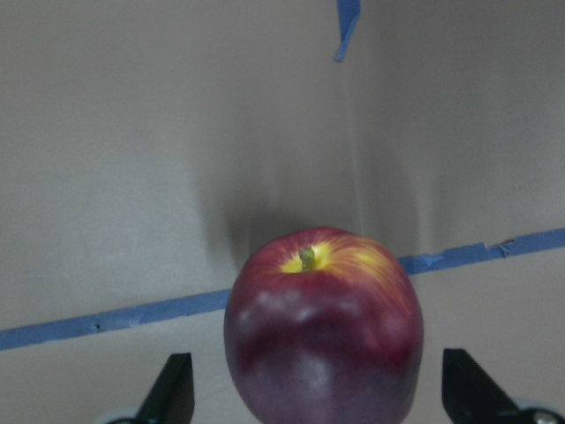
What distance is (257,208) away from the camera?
0.189m

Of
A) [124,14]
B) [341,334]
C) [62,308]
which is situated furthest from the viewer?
[62,308]

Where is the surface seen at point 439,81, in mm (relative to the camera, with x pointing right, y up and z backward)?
(69, 58, -183)

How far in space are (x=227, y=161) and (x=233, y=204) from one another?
0.020m

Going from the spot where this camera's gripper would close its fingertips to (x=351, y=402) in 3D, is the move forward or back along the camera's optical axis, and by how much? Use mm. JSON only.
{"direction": "back", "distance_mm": 26}

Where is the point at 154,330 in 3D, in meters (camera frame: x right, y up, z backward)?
(-0.062, -0.057, -0.198)

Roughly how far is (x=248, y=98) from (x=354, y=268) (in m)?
0.088

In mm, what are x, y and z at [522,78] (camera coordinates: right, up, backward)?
(108, 61, -186)

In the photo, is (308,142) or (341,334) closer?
(341,334)

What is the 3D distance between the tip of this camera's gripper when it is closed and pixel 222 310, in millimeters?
58

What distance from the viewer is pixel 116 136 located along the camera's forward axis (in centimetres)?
17.8

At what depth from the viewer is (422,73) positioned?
0.597 ft

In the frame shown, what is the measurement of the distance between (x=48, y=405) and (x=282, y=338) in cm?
14.5

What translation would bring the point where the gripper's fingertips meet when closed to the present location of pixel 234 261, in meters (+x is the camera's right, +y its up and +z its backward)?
(-0.035, 0.035, -0.033)

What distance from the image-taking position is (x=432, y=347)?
0.694 feet

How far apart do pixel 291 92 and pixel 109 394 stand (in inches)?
6.71

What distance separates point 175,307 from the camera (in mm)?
196

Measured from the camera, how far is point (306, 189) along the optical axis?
7.44 inches

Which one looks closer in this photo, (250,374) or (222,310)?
(250,374)

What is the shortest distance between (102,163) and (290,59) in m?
0.093

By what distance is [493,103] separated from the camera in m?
0.187

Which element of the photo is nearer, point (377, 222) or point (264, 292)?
point (264, 292)

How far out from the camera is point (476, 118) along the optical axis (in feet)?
0.617

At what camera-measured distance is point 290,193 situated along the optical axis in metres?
0.189

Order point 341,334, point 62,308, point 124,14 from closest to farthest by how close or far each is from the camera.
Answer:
point 341,334, point 124,14, point 62,308

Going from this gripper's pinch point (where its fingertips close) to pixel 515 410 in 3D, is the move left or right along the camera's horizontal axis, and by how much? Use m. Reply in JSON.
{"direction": "right", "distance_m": 0.050}

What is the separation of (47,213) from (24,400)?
9.7 centimetres
